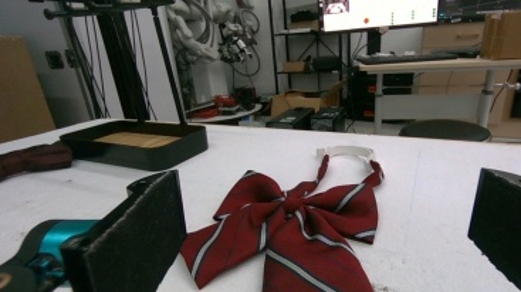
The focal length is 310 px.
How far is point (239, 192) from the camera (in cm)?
26.9
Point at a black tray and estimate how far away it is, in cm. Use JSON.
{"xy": [152, 159], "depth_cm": 35.8}
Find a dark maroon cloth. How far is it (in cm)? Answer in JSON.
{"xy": [293, 224], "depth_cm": 22.4}
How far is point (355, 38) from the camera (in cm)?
301.8
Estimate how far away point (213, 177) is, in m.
0.34
